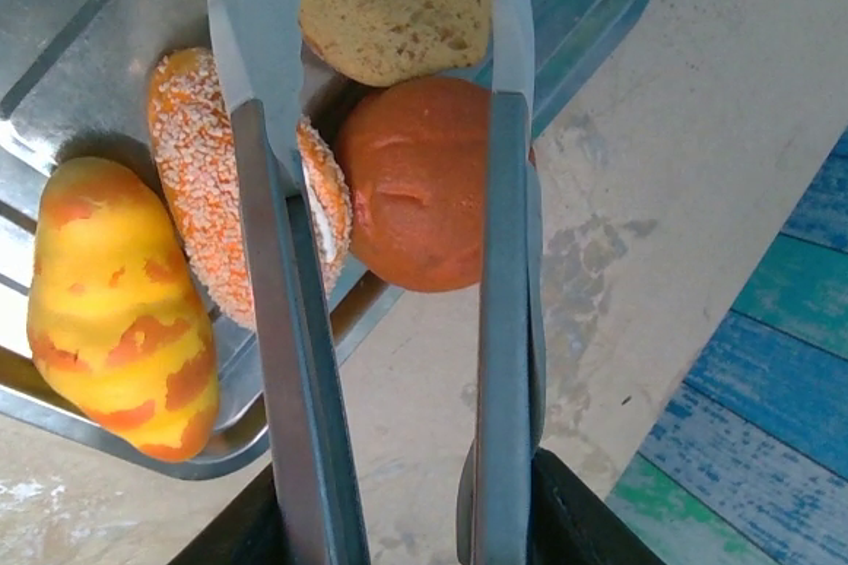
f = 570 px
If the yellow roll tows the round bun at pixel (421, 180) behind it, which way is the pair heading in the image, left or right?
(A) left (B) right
A
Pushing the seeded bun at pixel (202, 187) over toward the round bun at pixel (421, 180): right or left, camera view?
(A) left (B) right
B
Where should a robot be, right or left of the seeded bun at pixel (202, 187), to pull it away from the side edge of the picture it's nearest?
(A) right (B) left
A
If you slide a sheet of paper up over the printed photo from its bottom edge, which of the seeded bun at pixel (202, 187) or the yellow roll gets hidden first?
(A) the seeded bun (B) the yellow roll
B
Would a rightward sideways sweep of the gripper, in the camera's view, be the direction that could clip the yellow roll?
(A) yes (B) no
B
